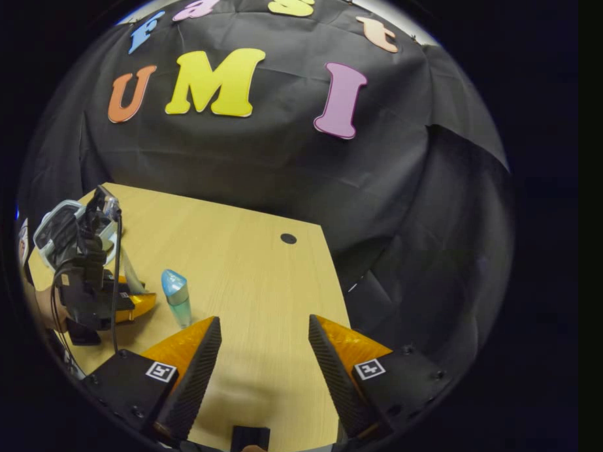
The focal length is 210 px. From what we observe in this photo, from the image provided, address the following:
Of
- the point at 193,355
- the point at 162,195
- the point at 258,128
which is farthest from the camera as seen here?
the point at 162,195

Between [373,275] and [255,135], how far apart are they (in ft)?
2.982

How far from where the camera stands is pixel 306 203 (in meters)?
0.792

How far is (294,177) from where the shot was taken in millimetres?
729

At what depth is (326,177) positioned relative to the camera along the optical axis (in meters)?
0.743

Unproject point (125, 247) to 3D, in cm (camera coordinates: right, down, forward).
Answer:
(-45.7, 6.6, 39.7)

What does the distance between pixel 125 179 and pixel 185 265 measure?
68.6 cm

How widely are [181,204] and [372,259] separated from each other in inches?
35.85

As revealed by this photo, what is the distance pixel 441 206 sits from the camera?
71.5cm

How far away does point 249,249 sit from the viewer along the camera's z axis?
0.566m

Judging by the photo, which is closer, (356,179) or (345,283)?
(356,179)

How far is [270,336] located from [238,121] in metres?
0.701

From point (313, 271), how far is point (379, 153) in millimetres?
555

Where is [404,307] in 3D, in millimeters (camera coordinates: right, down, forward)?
(491, 416, 804)

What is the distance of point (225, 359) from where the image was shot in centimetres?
26.8

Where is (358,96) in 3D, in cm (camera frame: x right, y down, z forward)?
(23.4, -52.5, 59.6)

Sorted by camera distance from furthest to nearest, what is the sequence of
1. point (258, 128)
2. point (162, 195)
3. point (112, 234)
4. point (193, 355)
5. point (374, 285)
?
point (374, 285), point (162, 195), point (258, 128), point (112, 234), point (193, 355)

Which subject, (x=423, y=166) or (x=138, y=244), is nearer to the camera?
(x=138, y=244)

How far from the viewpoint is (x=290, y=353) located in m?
0.320

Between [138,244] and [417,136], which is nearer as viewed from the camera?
[138,244]

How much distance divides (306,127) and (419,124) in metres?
0.507

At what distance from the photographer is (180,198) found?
2.333 ft

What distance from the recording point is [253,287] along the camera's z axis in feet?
1.460
